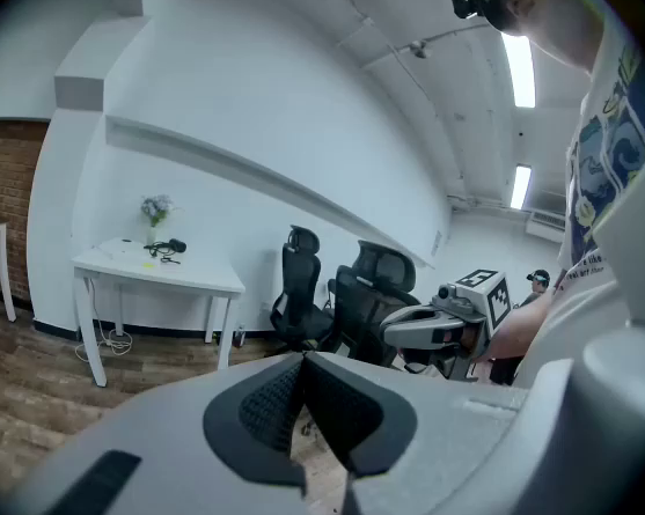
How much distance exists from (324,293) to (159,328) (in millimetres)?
1735

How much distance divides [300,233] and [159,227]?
3.408 ft

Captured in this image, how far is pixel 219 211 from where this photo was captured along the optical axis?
3.909ft

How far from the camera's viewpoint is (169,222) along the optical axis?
0.973m

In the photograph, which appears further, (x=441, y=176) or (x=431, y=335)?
(x=441, y=176)

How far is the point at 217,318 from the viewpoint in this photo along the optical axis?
1.334m

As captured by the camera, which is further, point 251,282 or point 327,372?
point 251,282

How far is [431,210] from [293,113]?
324.5cm

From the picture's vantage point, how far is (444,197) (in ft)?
12.322

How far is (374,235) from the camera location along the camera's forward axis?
249.2 centimetres

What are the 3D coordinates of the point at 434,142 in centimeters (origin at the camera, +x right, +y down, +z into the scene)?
(191.7, -192.2, 241.9)

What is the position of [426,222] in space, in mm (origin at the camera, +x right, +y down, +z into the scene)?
(2097, -700, 3262)

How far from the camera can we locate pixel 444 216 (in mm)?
3958

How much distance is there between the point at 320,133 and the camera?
1.423 metres

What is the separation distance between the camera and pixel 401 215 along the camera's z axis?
2.552 metres

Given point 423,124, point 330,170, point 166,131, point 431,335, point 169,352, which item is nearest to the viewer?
point 431,335

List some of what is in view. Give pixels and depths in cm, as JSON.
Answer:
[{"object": "hair dryer", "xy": [173, 247], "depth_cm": 94.5}]

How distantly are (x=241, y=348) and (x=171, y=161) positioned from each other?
1.656 metres
